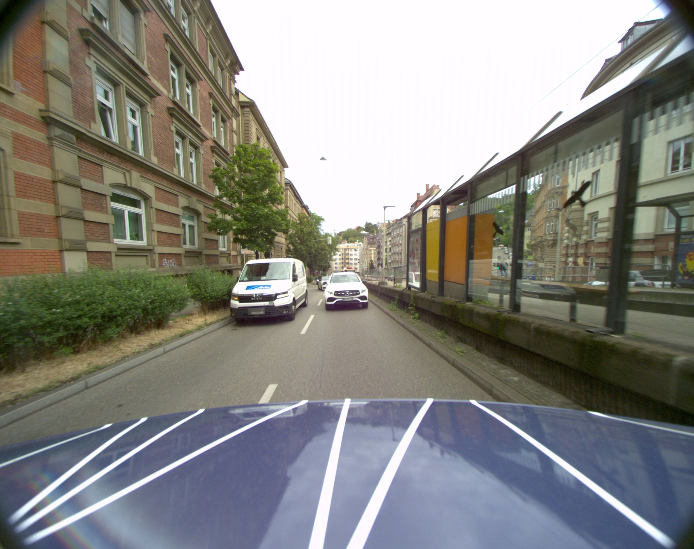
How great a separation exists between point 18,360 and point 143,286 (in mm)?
2515

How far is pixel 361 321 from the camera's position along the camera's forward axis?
8465mm

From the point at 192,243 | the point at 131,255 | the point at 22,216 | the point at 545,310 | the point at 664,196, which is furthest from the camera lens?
the point at 664,196

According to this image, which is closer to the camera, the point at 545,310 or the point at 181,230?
the point at 545,310

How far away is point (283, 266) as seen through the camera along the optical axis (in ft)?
29.9

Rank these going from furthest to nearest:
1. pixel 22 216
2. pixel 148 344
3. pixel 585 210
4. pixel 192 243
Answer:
pixel 192 243, pixel 22 216, pixel 148 344, pixel 585 210

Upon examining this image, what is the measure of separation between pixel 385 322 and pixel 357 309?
10.6 ft

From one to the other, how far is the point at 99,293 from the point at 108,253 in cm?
475

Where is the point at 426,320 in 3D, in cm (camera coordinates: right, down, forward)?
(201, 112, 630)

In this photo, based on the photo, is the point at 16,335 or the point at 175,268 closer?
the point at 16,335

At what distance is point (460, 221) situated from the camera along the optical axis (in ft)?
16.1

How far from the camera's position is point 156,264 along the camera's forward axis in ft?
33.7

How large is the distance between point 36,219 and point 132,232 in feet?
11.8

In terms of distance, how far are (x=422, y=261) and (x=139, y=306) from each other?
688 centimetres

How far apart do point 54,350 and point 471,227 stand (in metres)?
7.06

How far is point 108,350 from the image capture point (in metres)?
4.79

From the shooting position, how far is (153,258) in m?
10.1

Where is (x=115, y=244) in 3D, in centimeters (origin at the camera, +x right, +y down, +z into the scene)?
(-827, -116, 866)

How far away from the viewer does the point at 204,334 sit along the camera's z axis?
6844 mm

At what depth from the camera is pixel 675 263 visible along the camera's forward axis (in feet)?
28.2

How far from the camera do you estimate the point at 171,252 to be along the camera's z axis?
1112 centimetres

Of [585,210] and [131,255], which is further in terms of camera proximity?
[131,255]

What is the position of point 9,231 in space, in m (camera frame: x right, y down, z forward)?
(-7.83, -1.06, 5.63)
